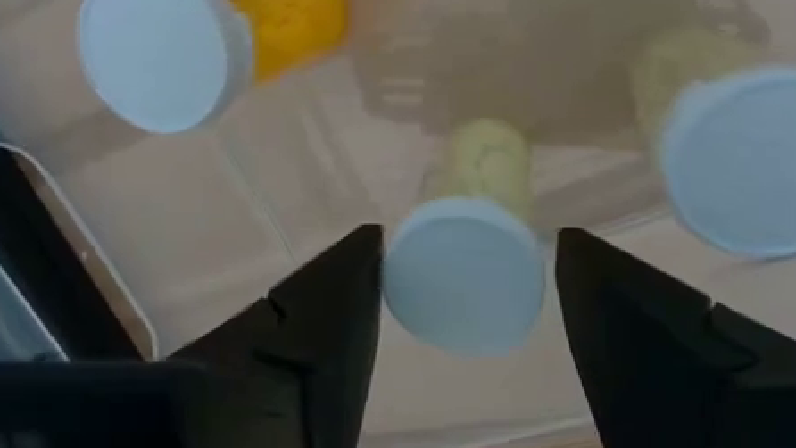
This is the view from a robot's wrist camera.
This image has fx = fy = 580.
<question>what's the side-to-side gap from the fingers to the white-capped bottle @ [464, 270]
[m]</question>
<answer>Probably 0.004m to the left.</answer>
